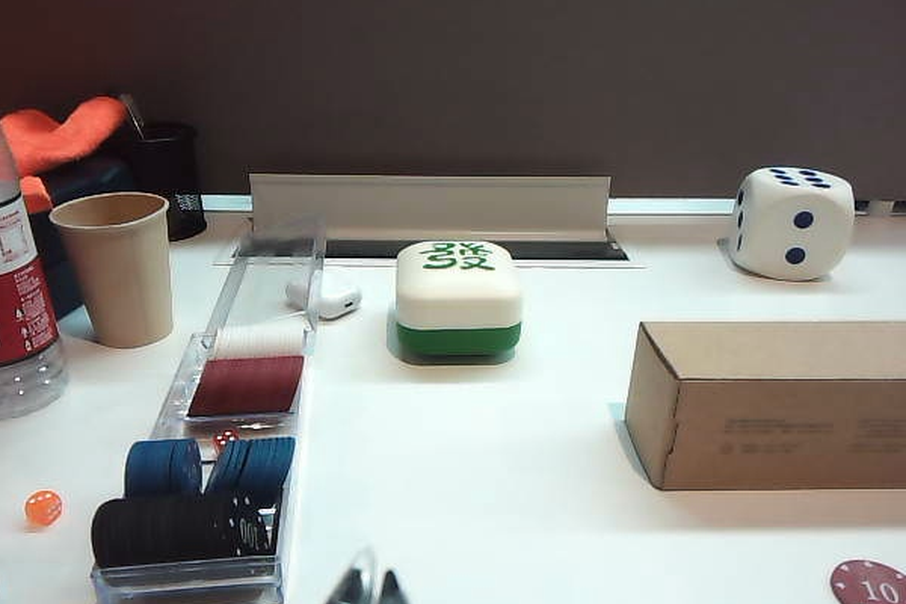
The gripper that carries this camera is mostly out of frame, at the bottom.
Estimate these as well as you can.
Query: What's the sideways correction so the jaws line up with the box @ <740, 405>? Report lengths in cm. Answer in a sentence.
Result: The off-center distance of the box @ <740, 405> from the gripper centerline is 15.7 centimetres to the right.
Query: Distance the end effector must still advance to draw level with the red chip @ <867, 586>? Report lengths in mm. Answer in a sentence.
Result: Only counting the approach direction, the red chip @ <867, 586> is forward of the fingertip plane by 145 millimetres.
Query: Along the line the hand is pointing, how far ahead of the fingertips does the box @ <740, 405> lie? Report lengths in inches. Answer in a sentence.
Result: The approach-axis offset between the TCP and the box @ <740, 405> is 8.4 inches.
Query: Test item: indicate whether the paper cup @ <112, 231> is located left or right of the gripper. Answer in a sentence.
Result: With the gripper as reference, the paper cup @ <112, 231> sits to the left.
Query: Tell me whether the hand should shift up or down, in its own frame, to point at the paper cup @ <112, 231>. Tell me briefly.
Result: Move down.
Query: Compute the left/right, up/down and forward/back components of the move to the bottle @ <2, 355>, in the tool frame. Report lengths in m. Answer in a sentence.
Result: The gripper should go 0.239 metres to the left, 0.126 metres down and 0.267 metres forward.
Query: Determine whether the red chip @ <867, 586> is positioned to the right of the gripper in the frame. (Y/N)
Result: Y.
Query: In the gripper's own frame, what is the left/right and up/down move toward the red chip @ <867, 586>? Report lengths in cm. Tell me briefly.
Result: You'd move 19.8 centimetres to the right and 16.8 centimetres down.
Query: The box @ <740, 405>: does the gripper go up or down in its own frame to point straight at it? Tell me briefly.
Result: The gripper should go down.
